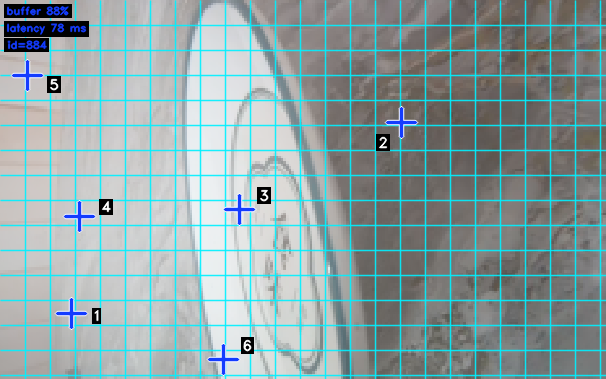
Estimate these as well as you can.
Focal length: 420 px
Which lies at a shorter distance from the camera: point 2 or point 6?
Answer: point 2
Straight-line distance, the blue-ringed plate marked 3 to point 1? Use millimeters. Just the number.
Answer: 406
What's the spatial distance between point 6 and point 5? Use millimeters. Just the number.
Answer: 443
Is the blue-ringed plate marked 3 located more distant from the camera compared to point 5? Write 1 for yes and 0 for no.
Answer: 0
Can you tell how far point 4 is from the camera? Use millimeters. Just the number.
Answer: 485
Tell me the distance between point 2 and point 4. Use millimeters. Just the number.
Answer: 430
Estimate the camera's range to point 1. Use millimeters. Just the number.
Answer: 520
